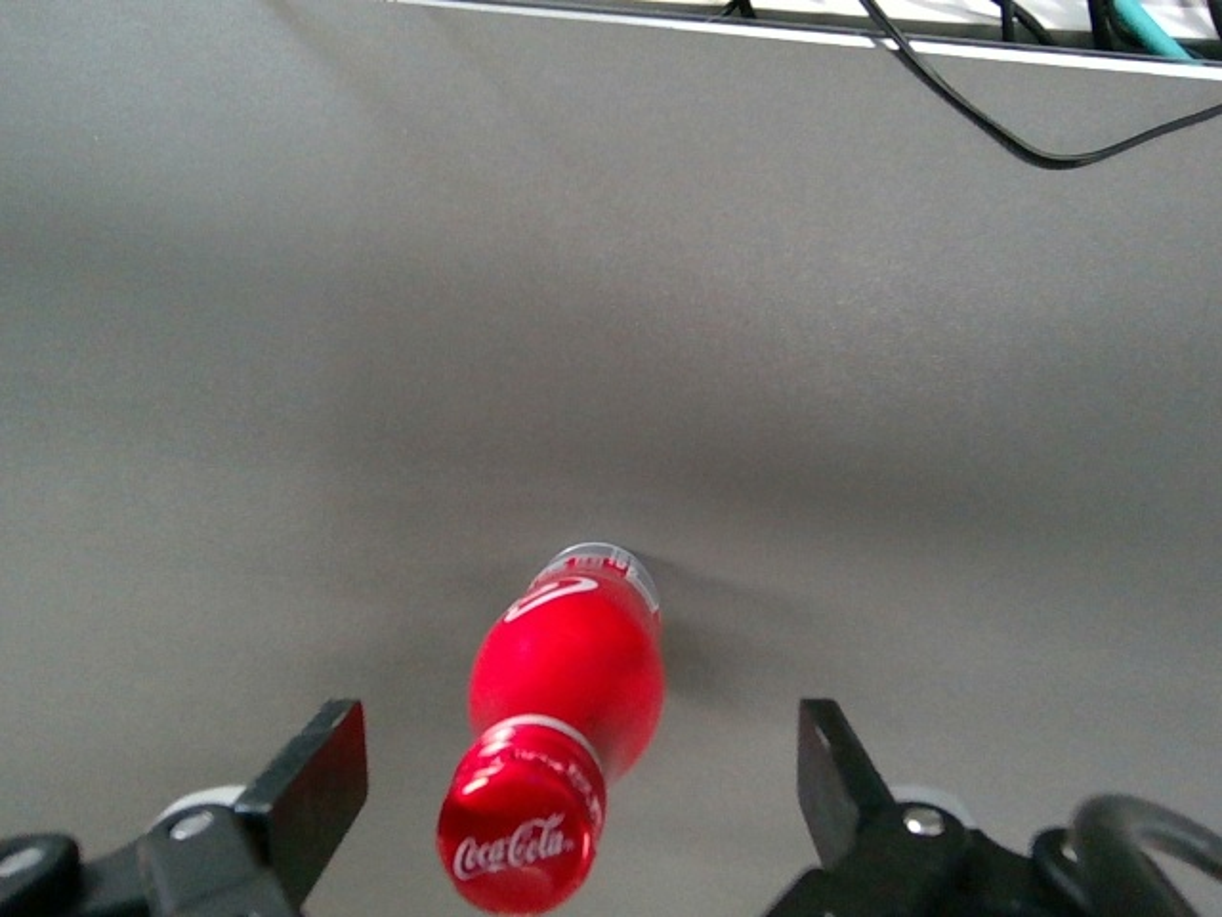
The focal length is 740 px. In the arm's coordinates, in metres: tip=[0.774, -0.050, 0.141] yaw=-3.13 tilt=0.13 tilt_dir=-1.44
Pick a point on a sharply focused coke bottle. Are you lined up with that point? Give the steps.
Sharply focused coke bottle: at (566, 679)
Going straight down, the gripper lands at: (573, 712)
Error right in the image ≈ -0.002 m
Error up in the image ≈ 0.005 m
Image right, in the arm's axes = (cos(yaw), sin(yaw)) = (cos(-3.13), sin(-3.13)) = (-1.000, -0.012)
Image up, in the arm's axes = (-sin(yaw), cos(yaw)) = (0.012, -1.000)
Move = error right · image right + error up · image up = -0.002 · (-1.000, -0.012) + 0.005 · (0.012, -1.000) = (0.002, -0.005) m
Target = tip + move = (0.774, -0.050) + (0.002, -0.005) = (0.776, -0.055) m
Length of the move = √(0.002² + (-0.005)²) = 0.005 m
Lined up (within 0.02 m)? 0.005 < 0.02, so yes
